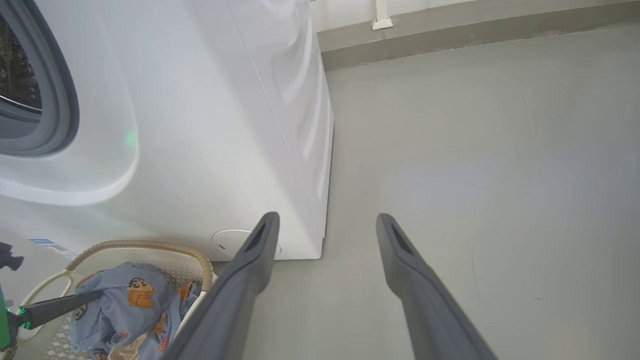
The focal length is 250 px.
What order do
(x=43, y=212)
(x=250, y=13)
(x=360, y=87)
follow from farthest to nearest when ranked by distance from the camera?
(x=360, y=87) > (x=43, y=212) > (x=250, y=13)

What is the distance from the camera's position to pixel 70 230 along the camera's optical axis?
0.40 m

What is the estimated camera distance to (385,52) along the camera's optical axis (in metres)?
0.83

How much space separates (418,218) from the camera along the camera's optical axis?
43.3cm

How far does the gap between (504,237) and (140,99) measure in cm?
48.8

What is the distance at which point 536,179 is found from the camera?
42.7cm

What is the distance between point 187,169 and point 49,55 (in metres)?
0.14

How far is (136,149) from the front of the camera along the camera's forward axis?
249 millimetres

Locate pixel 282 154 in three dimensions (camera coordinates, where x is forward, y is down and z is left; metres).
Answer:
(0.275, -0.026, 0.041)

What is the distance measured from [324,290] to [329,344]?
0.07 m

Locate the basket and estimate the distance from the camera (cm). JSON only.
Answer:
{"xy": [140, 243], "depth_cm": 37.4}

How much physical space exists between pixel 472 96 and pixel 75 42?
28.74 inches

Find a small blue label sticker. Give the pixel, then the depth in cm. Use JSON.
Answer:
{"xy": [50, 246], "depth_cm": 46.4}

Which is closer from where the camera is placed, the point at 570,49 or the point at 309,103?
the point at 309,103

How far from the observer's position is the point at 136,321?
0.34 m

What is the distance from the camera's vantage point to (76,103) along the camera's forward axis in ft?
0.76

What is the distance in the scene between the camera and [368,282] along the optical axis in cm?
37.9

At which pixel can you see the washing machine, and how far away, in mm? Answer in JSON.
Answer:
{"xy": [200, 125], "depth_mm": 216}

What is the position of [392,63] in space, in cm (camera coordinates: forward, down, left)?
(84.9, -39.4, -25.0)

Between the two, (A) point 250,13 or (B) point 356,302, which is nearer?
(A) point 250,13
